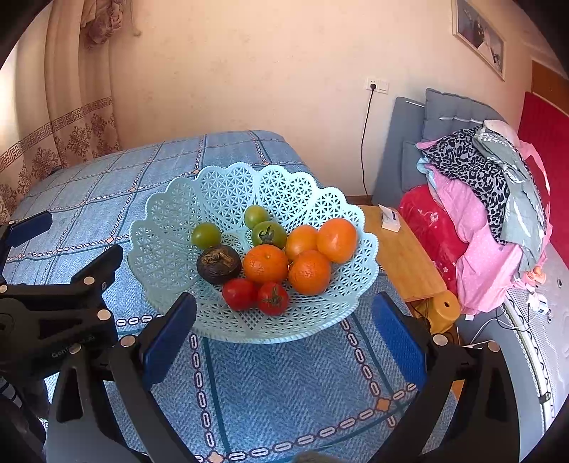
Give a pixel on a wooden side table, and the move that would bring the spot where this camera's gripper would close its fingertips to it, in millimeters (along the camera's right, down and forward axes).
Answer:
(402,256), offset (518, 63, 711)

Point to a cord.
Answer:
(362, 154)

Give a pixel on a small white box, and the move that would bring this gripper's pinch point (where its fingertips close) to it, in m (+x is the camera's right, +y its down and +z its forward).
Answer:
(389, 216), offset (0.522, -0.118, 0.848)

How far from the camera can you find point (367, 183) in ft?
4.995

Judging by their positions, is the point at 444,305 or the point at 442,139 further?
the point at 442,139

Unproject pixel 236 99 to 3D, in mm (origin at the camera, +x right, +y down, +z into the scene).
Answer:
(-242, -709, 983)

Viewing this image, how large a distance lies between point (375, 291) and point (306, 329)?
116 mm

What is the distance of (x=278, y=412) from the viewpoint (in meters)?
0.112

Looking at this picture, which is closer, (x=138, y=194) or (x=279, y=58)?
(x=138, y=194)

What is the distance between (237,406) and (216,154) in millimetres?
413

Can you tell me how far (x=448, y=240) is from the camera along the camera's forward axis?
0.898m

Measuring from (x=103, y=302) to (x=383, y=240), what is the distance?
997 mm

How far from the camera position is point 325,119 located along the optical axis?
1.154 m

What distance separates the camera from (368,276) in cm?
15.4

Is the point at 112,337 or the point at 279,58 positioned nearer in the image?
the point at 112,337

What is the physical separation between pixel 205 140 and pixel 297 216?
386 mm

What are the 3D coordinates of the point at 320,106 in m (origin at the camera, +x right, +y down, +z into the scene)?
(0.224, -0.731, 1.097)

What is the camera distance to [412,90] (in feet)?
3.476

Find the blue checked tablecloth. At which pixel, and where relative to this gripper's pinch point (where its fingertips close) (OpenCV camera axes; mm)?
[284,385], offset (1, 71, 0)

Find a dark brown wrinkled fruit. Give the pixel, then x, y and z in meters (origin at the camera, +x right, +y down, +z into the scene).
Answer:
[218,263], at (-0.054, 0.025, 0.178)

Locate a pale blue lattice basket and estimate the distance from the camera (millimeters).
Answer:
[159,220], 187 millimeters

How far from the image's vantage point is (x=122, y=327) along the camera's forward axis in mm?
152

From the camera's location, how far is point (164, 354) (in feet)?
0.222
